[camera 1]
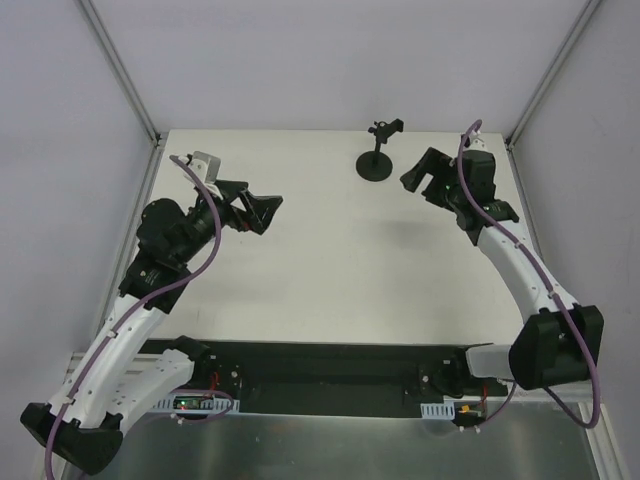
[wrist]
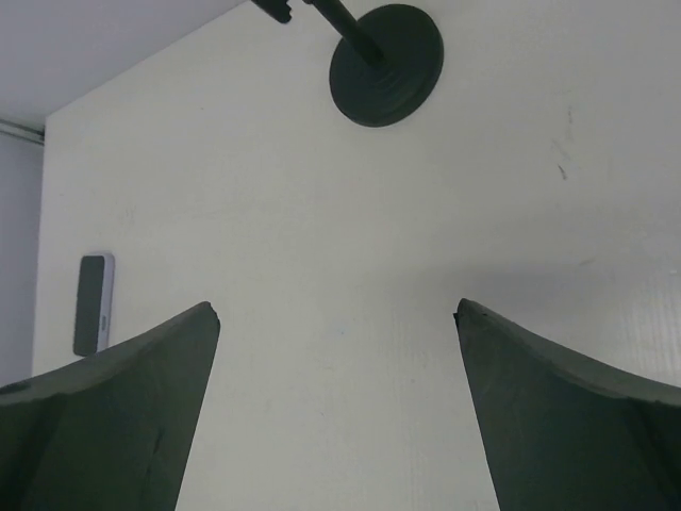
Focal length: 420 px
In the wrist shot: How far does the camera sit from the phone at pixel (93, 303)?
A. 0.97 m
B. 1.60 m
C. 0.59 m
C.
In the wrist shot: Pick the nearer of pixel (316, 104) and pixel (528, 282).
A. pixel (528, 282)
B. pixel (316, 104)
A.
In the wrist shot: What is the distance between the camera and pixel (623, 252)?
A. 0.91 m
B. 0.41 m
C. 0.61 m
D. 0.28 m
D.
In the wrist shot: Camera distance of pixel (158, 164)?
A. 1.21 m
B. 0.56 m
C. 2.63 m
B.
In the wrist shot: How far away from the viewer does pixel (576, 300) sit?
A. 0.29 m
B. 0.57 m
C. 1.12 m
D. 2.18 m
A.
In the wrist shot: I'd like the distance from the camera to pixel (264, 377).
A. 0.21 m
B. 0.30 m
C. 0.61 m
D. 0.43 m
D.
